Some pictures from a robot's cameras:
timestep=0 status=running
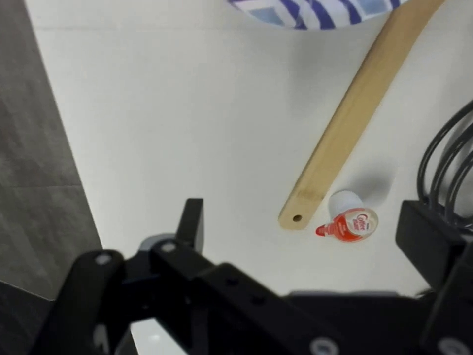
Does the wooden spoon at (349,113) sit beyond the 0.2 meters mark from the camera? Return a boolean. true
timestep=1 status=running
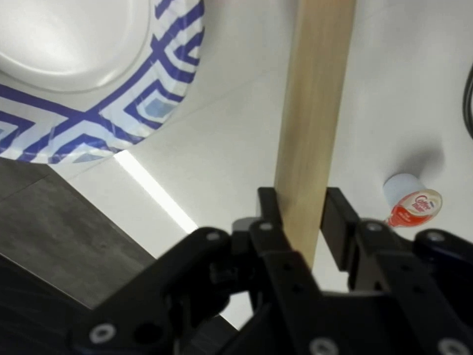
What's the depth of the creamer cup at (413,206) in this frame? ~0.251 meters
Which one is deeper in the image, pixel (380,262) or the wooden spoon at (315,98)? the wooden spoon at (315,98)
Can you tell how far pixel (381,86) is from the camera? ~0.224 meters
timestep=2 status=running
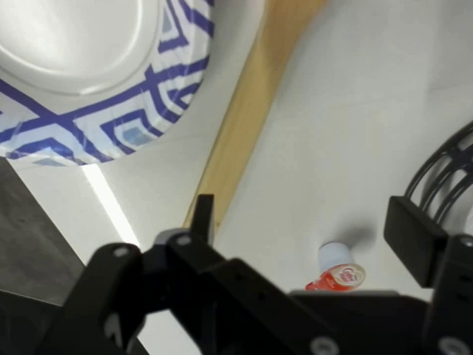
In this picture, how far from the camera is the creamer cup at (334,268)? ~0.271 meters
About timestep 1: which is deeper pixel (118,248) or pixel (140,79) pixel (118,248)
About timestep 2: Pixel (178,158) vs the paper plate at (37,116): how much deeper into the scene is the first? ~0.046 meters
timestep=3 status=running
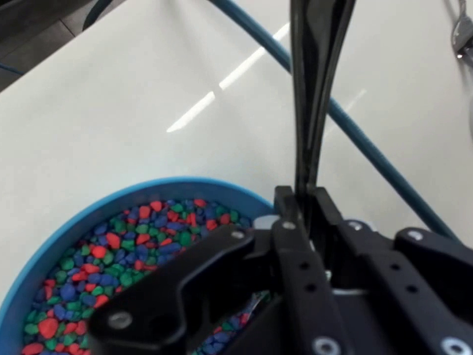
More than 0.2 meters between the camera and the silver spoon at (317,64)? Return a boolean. false
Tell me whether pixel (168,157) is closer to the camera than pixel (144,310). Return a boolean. false
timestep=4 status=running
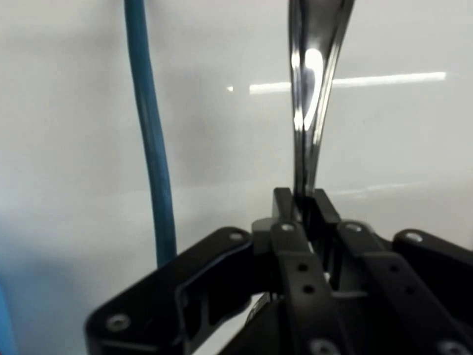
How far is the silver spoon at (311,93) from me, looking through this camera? ~0.139 meters
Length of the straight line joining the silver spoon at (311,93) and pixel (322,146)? ~0.089 meters
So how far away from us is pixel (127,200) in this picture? ~0.208 meters
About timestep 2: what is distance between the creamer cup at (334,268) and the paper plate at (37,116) ~0.219 meters
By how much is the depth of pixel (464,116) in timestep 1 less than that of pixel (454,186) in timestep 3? 0.137 meters
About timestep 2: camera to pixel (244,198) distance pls ~0.258 meters
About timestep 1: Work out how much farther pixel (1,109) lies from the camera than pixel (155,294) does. ~0.090 meters
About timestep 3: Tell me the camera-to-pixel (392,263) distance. ~0.100 meters
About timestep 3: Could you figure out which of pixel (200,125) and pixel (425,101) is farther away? pixel (425,101)
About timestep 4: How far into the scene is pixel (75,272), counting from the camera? ~0.217 meters
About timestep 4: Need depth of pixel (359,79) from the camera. ~0.214 meters
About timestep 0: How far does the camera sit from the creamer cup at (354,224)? ~0.268 meters
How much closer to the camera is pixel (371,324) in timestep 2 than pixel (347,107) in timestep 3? 0.227 meters
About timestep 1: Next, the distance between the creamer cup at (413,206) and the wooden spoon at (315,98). ~0.150 meters
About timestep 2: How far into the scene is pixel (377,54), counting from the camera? ~0.196 meters
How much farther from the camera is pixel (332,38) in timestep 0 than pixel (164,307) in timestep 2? 0.093 meters
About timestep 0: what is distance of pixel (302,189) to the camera ~0.277 meters
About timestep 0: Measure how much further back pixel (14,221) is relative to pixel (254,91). ~1.173 meters
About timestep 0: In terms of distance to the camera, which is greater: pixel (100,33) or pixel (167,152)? pixel (167,152)
